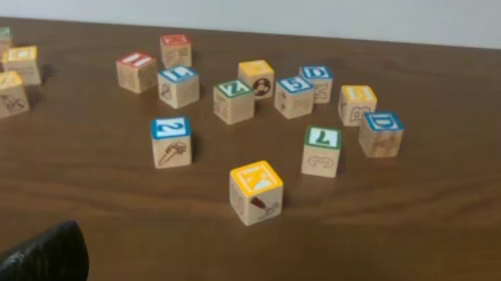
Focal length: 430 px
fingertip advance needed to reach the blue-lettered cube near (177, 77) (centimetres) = 32
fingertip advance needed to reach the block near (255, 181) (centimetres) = 18
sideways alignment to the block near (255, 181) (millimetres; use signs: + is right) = -33
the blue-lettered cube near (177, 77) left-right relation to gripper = left
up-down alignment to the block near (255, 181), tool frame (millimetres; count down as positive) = 108
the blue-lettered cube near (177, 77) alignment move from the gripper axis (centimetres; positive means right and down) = (-12, 8)
